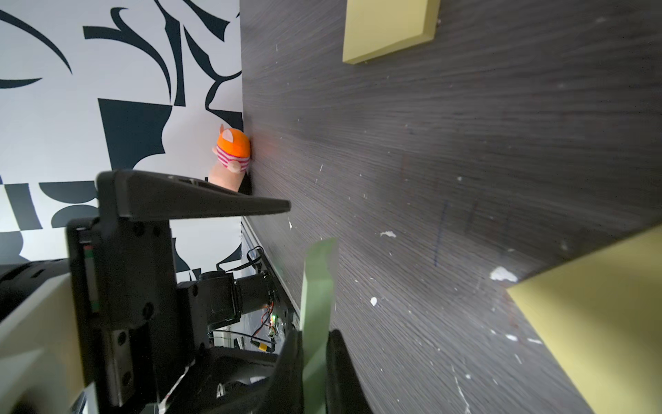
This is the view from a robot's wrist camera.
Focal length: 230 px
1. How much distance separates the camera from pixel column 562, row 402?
I'd estimate 10.0 centimeters.
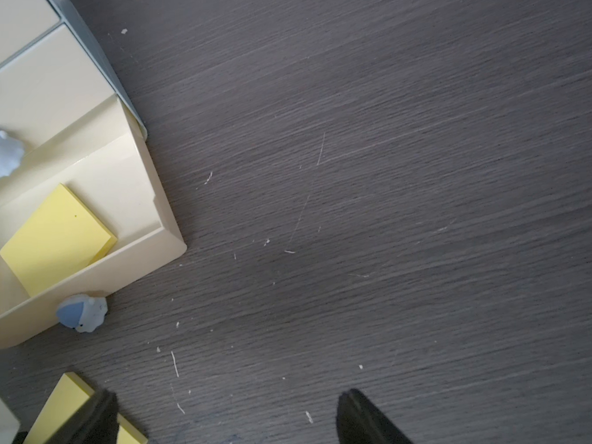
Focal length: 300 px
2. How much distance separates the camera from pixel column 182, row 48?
I'd estimate 29.2 centimeters.
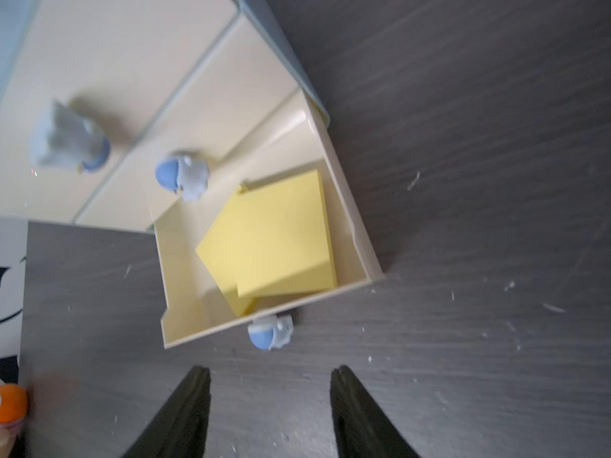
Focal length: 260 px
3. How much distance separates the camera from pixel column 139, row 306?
I'd estimate 30.1 centimeters.
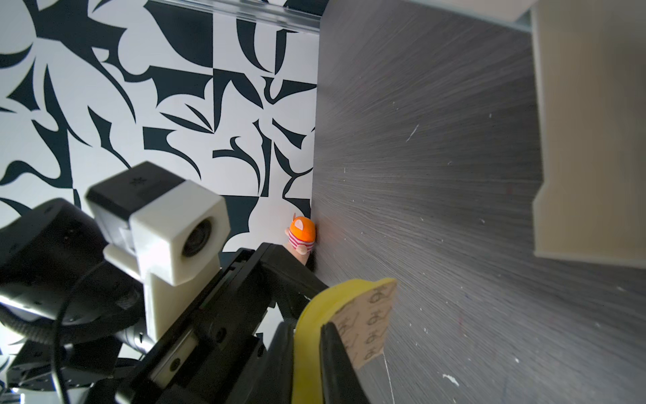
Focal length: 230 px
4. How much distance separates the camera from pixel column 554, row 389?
I'd estimate 12.4 centimeters.
